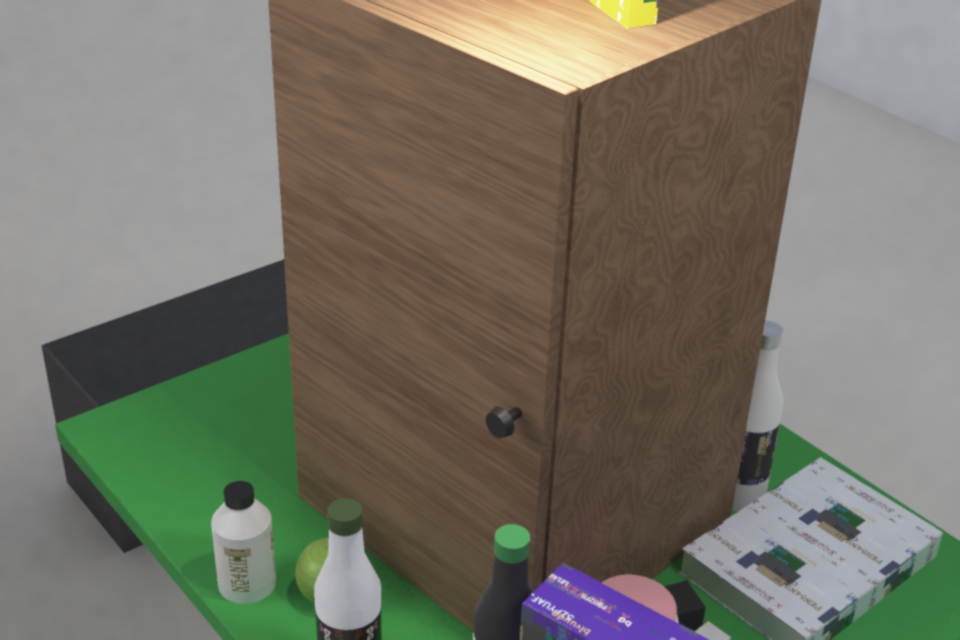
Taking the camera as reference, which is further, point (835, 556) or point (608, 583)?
point (835, 556)

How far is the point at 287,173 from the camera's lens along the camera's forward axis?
127.9 centimetres

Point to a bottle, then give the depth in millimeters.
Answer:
[243, 545], 1339 millimeters

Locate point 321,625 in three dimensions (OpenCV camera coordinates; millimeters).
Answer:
(-143, 276, 1216)

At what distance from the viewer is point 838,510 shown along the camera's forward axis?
4.840 feet

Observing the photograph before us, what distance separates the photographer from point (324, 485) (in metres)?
1.464

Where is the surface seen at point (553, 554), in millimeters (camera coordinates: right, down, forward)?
(68, 217, 1245)

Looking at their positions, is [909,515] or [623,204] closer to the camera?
[623,204]

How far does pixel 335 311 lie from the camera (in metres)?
1.312

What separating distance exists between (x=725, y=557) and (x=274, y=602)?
47.2cm

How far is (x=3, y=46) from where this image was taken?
4.862m

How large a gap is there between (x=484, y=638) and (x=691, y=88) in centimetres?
50.5

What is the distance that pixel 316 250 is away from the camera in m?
1.294

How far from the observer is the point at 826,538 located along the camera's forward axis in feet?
4.716

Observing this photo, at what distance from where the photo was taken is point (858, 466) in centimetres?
302.3

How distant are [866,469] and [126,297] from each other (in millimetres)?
1900

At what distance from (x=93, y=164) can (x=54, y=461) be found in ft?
4.688

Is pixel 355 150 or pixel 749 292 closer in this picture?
pixel 355 150
